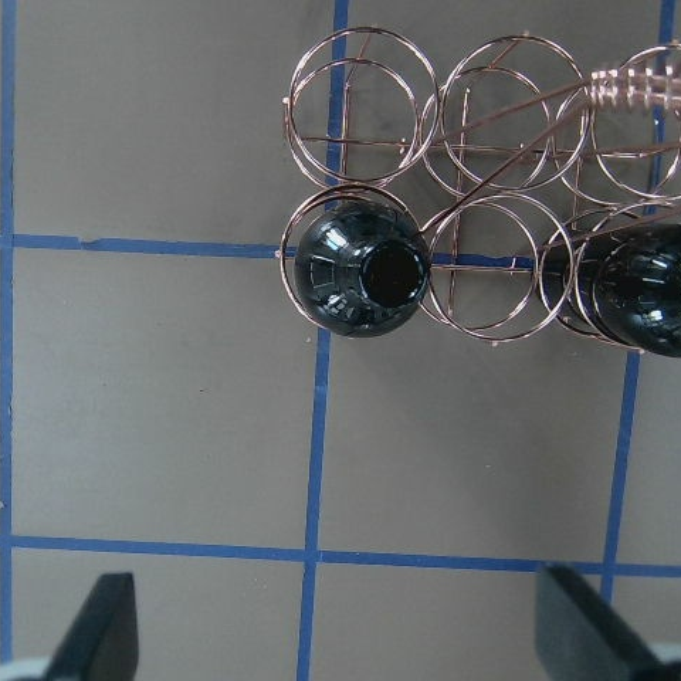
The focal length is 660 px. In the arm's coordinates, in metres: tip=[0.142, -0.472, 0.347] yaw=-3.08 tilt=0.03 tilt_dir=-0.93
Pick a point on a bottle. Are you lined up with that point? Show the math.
Bottle: at (362, 258)
Spot straight below the gripper: (308, 386)
Error right in the picture: about 0.017 m
Error up in the picture: about 0.084 m
Picture right, in the arm's axes = (cos(yaw), sin(yaw)) = (cos(-3.08), sin(-3.08)) = (-0.998, -0.062)
Picture up, in the arm's axes = (-sin(yaw), cos(yaw)) = (0.062, -0.998)
Move = error right * picture right + error up * picture up = 0.017 * (-0.998, -0.062) + 0.084 * (0.062, -0.998) = (-0.012, -0.085) m
New position = tip + move = (0.142, -0.472) + (-0.012, -0.085) = (0.130, -0.557) m
Distance to move = sqrt((-0.012)^2 + (-0.085)^2) = 0.086 m
Lined up (within 0.02 m)? 0.086 >= 0.02, so no
